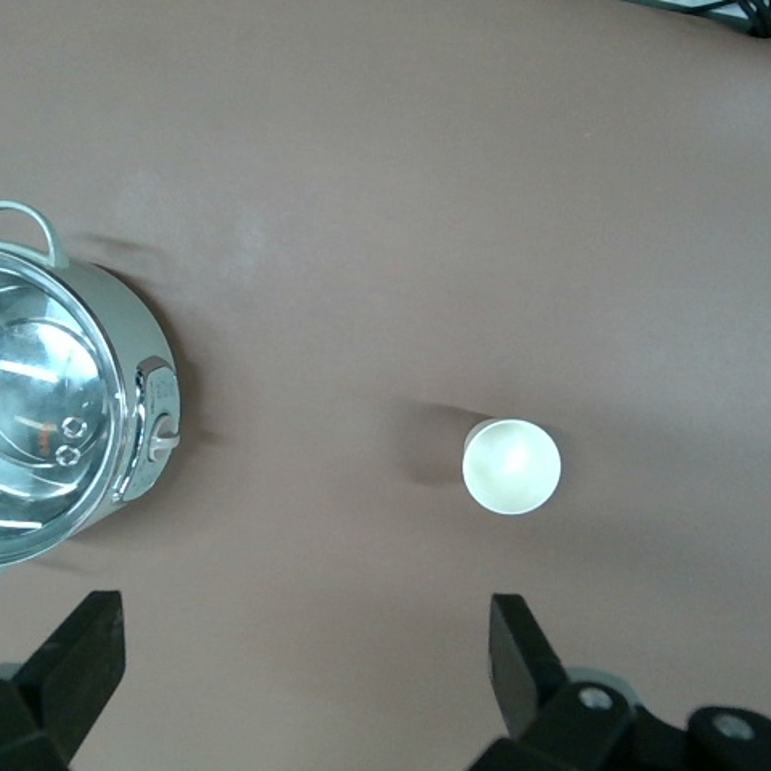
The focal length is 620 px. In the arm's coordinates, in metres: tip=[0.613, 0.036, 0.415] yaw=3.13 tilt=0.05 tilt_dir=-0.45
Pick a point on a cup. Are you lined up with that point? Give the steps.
Cup: at (509, 461)
Spot straight below the gripper: (355, 428)
Gap right in the image ≈ 0.125 m
Gap up in the image ≈ -0.019 m
Image right, in the arm's axes = (cos(yaw), sin(yaw)) = (cos(3.13), sin(3.13)) = (-1.000, 0.012)
Image up, in the arm's axes = (-sin(yaw), cos(yaw)) = (-0.012, -1.000)
Move = gap right * image right + gap up * image up = 0.125 * (-1.000, 0.012) + (-0.019) * (-0.012, -1.000) = (-0.125, 0.021) m
New position = tip + move = (0.613, 0.036) + (-0.125, 0.021) = (0.488, 0.057) m
Length of the move = sqrt((-0.125)^2 + 0.021^2) = 0.127 m
Lined up (within 0.02 m)? 0.127 >= 0.02, so no
